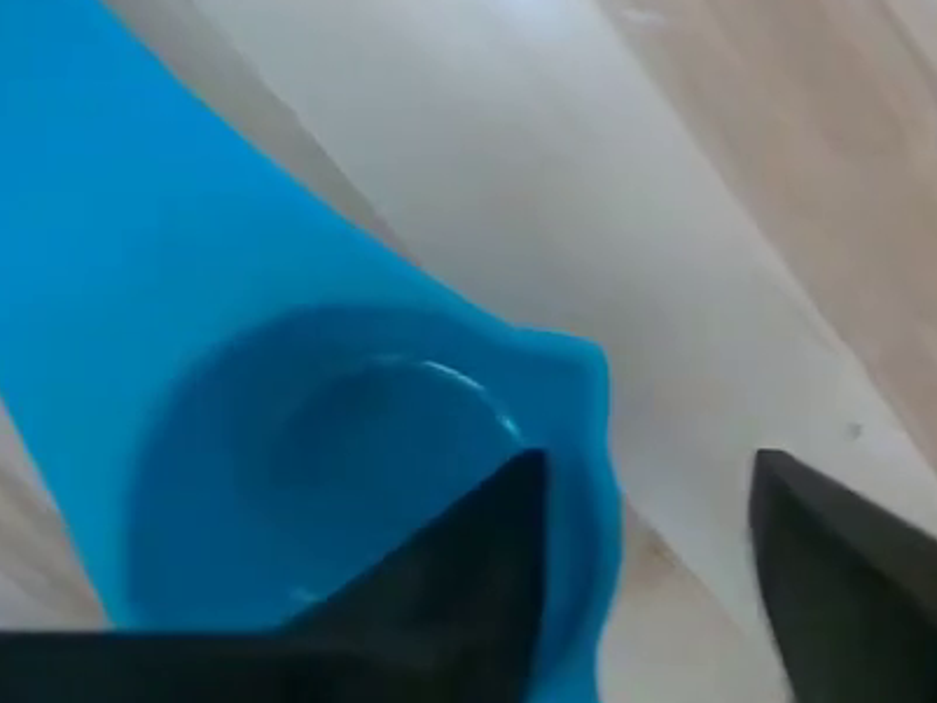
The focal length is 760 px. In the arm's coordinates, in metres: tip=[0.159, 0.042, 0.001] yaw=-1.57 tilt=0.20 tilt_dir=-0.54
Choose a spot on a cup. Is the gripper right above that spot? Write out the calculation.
Cup: at (325, 491)
Spot straight below the gripper: (627, 446)
Error right in the image ≈ -0.046 m
Error up in the image ≈ 0.000 m
Image right, in the arm's axes = (cos(yaw), sin(yaw)) = (cos(-1.57), sin(-1.57)) = (0.001, -1.000)
Image up, in the arm's axes = (-sin(yaw), cos(yaw)) = (1.000, 0.001)
Move = error right × image right + error up × image up = -0.046 × (0.001, -1.000) + 0.000 × (1.000, 0.001) = (0.000, 0.046) m
Target = tip + move = (0.159, 0.042) + (0.000, 0.046) = (0.159, 0.088) m
Distance to move = √(0.000² + 0.046²) = 0.046 m
Lined up (within 0.02 m)? 0.046 ≥ 0.02, so no
